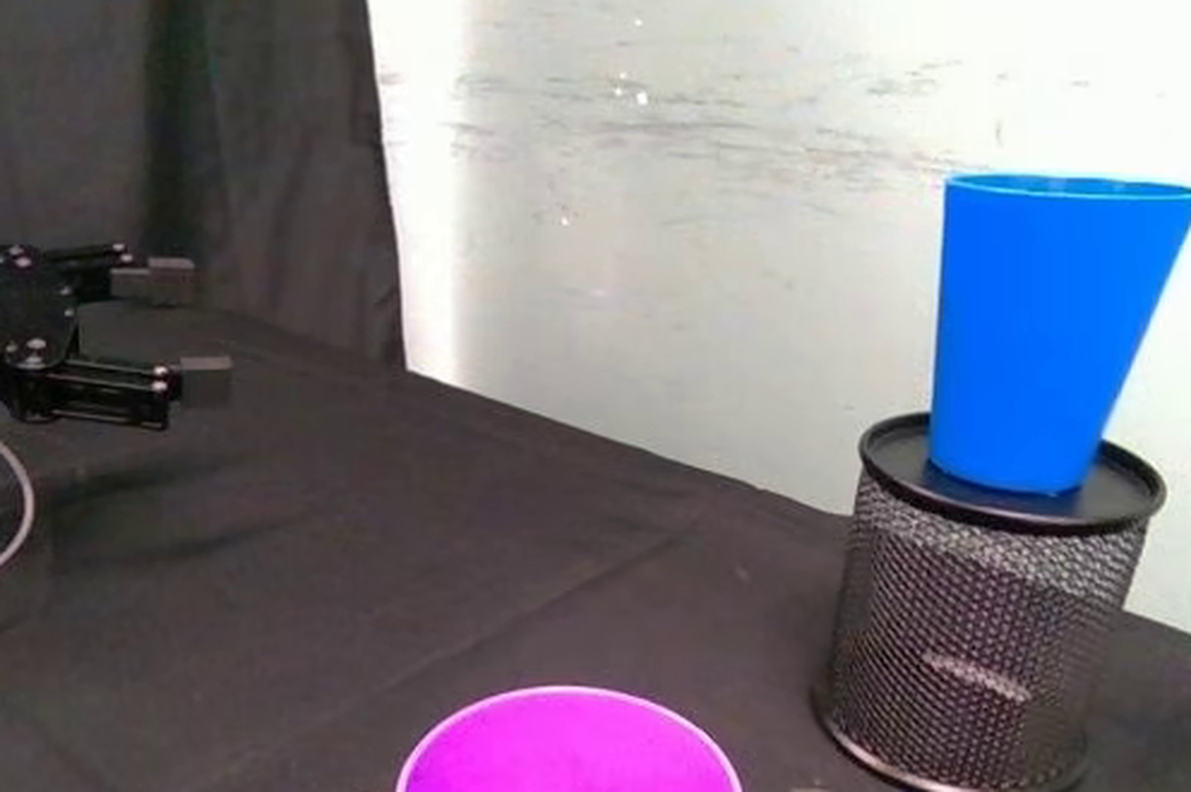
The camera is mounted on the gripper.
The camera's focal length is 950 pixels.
What's the physical length of the blue cup, in cm? -> 9.3cm
